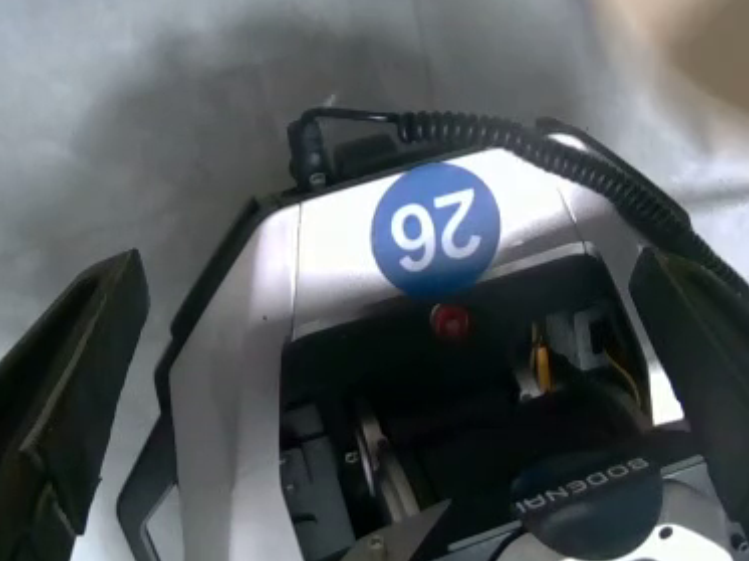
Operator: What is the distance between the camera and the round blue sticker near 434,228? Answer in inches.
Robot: 19.0 inches
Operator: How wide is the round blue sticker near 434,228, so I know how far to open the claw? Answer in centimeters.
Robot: 9.7 centimeters
